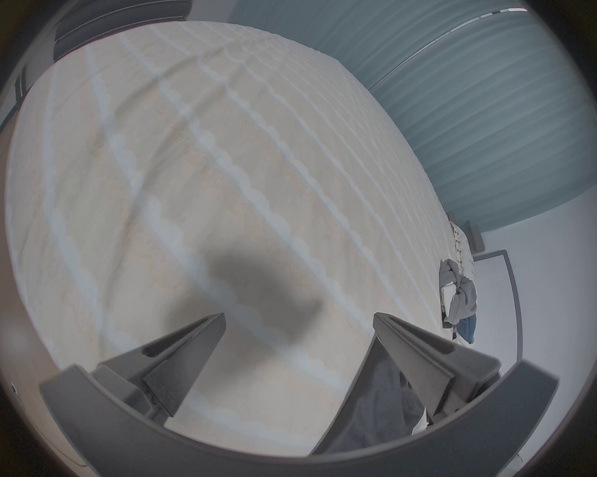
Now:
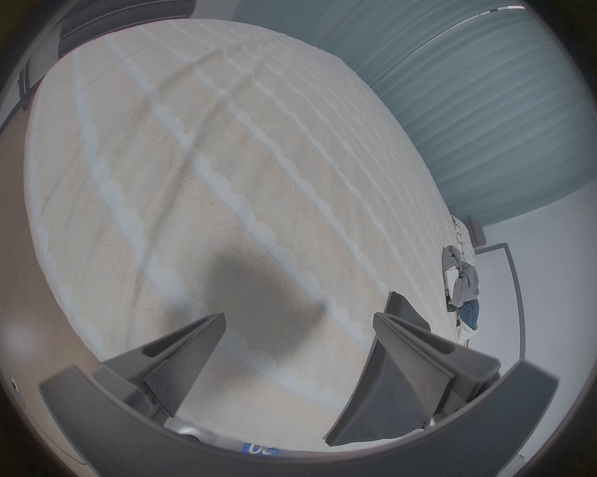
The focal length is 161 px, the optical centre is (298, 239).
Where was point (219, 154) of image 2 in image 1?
[173, 193]
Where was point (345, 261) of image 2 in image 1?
[324, 305]
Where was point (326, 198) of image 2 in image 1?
[304, 233]
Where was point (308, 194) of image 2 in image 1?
[281, 231]
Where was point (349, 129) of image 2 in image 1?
[339, 140]
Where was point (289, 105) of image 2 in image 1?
[267, 117]
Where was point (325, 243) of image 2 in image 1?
[299, 289]
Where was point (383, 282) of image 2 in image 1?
[370, 317]
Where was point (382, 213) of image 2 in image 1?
[373, 238]
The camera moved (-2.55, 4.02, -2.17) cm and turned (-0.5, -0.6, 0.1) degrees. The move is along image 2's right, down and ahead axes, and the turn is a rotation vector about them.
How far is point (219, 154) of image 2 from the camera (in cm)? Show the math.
Match in image 1: (173, 193)
Lens distortion: too large to triangulate
Depth by eye ≈ 12.6 cm
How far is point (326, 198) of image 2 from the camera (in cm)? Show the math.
Match in image 1: (304, 233)
Lens distortion: small
Without the rotation = (304, 233) rotated by (0.5, 0.6, -0.1) degrees = (306, 232)
Disparity in y = 232 - 198 = 34 px
Pixels from centre = 232 - 239 = -7 px
Depth = (focal length · move down - pixels from centre · move ahead) / disparity = (161 · 4.02 - (-7) · (-2.17)) / 34 = (647.22 - 15.19) / 34 = 632.03 / 34 = 18.6 cm
